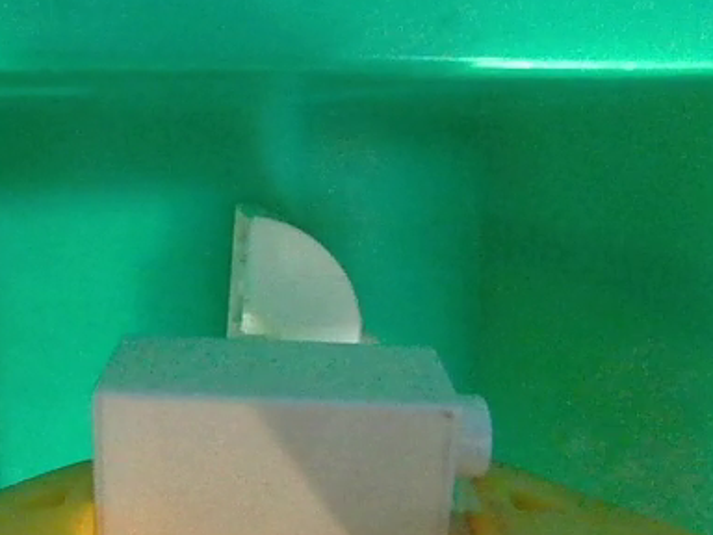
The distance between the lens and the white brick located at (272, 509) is 3.2 inches.
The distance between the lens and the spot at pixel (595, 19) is 2.9 inches.
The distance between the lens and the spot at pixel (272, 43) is 2.6 inches.
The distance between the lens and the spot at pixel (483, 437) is 3.3 inches.
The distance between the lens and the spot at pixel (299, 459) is 3.2 inches.
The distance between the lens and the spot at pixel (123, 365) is 3.3 inches.
